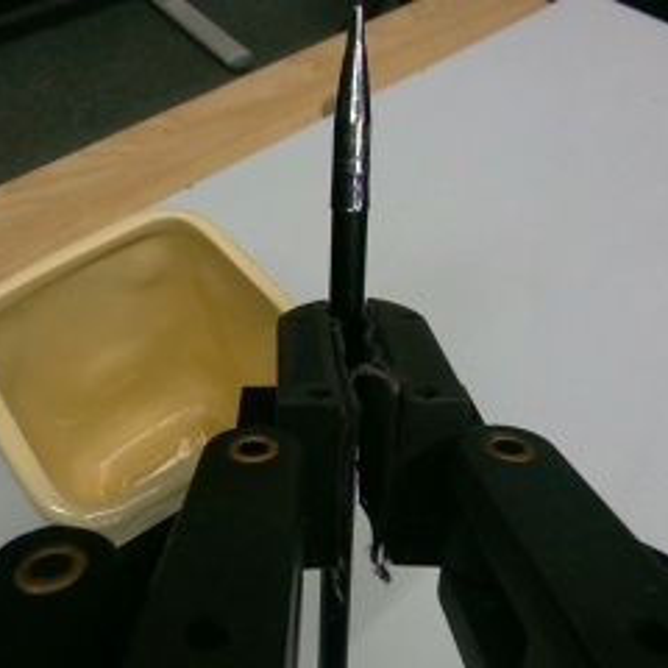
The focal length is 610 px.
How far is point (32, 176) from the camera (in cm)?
39.1
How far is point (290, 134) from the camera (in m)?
0.42
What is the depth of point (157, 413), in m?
0.25
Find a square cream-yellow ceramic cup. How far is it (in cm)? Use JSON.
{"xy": [118, 363], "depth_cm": 22.3}
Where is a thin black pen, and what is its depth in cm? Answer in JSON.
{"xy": [346, 179], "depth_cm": 9.9}
